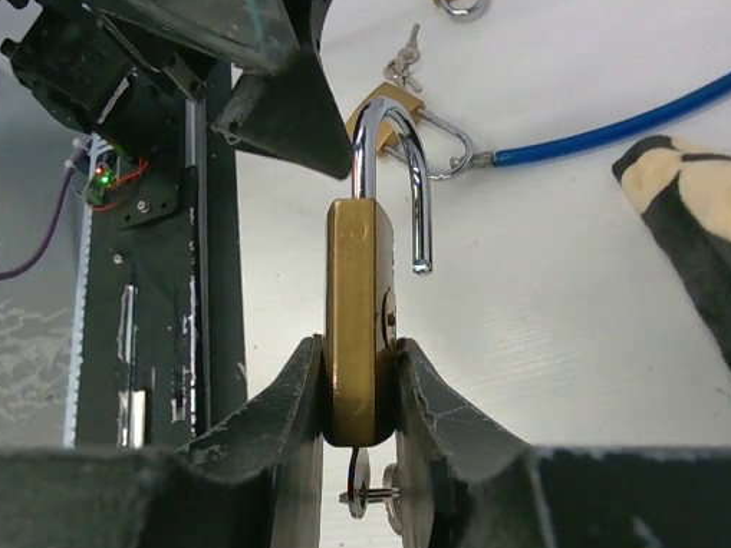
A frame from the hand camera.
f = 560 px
- depth at the spot at (102, 352): 47.8 cm
- camera depth of the spot at (331, 217): 11.7 cm
- estimated depth of the spot at (356, 527): 35.7 cm
